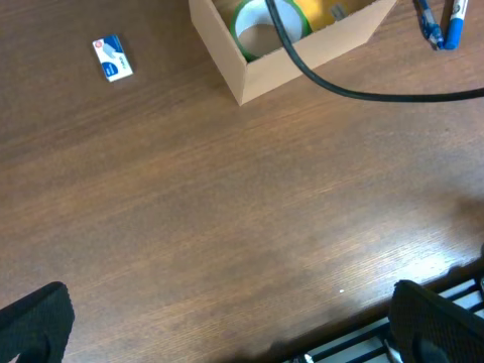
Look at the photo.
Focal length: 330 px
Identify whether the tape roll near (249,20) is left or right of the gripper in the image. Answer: Right.
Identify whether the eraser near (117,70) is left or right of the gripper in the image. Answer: Left.
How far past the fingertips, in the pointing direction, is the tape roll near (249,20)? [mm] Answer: 383 mm.
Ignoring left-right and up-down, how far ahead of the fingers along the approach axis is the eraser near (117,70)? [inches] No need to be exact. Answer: 14 in.
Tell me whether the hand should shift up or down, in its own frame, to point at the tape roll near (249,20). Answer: Up.
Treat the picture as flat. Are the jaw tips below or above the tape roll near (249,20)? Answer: Below.
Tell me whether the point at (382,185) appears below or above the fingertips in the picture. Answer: Above.
